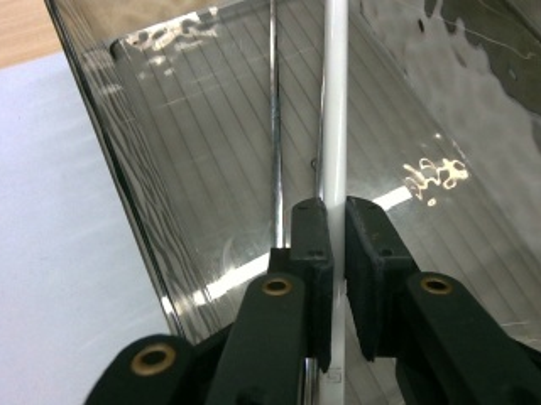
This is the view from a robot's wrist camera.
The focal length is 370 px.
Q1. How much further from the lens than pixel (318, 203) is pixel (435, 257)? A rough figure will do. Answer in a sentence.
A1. The distance from the camera to pixel (435, 257) exceeds that to pixel (318, 203) by 79 mm.

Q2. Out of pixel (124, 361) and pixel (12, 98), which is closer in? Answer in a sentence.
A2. Between pixel (124, 361) and pixel (12, 98), the one more in the foreground is pixel (124, 361).

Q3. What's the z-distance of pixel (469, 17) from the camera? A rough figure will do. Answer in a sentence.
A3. The camera depth at pixel (469, 17) is 150 mm.

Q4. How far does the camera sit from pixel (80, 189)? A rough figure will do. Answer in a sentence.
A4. The distance between the camera and pixel (80, 189) comes out to 195 mm.

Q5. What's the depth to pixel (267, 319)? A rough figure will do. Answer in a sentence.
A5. The distance between the lens and pixel (267, 319) is 61 mm.

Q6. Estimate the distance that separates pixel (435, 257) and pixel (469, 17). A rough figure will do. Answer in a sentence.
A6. As the crow flies, pixel (435, 257) to pixel (469, 17) is 109 mm.

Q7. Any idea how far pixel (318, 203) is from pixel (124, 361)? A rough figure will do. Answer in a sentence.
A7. A string stretched from pixel (318, 203) to pixel (124, 361) would measure 54 mm.

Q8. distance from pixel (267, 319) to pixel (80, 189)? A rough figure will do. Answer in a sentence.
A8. The Euclidean distance from pixel (267, 319) to pixel (80, 189) measures 167 mm.

